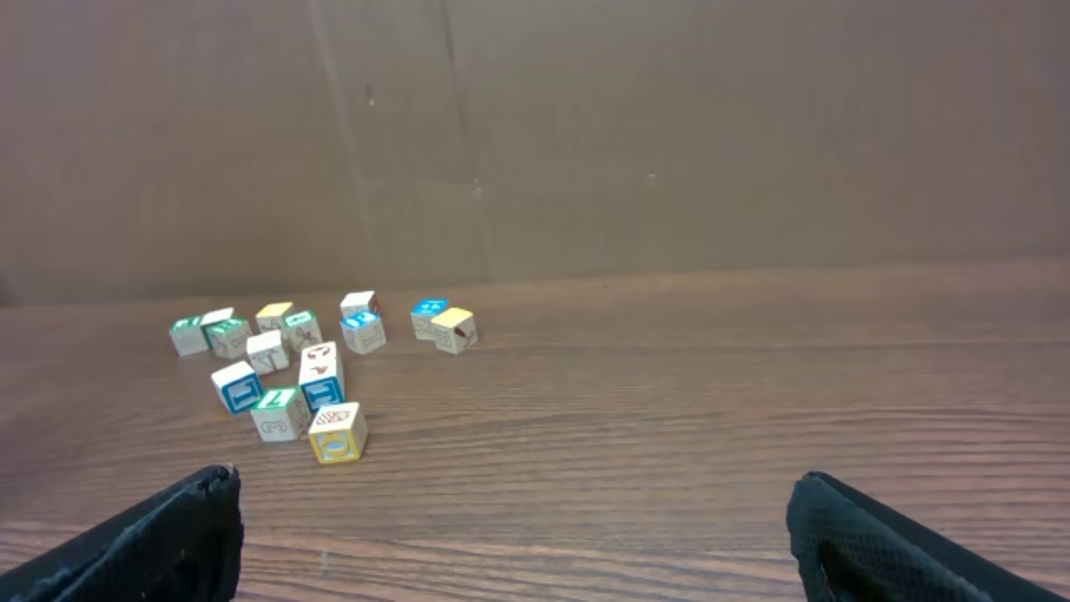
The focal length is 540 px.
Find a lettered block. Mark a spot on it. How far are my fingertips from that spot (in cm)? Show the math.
Where the fingertips would meet: at (528, 498), depth ≈ 9.5 cm
Lettered block: at (321, 378), depth ≈ 44.1 cm
Forward = object depth − fingertip depth = 44.1 − 9.5 = 34.6 cm
Right of the fingertips ≈ -16.9 cm
Down from the fingertips ≈ 3.0 cm
Straight-line distance = √(forward² + right² + down²) = √(34.6² + (-16.9)² + 3.0²) = 38.6 cm
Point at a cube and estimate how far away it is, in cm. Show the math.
Pixel: (280, 412)
Edges: (280, 388), (280, 440)
Size in pixels = 440 − 388 = 52 px
Physical size ≈ 4.0 cm
Distance from the camera = focal length × physical size / size in pixels = 540 × 4.0 / 52 = 41.5 cm
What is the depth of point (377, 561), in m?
0.310
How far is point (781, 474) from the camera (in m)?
0.329
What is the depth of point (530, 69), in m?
0.545
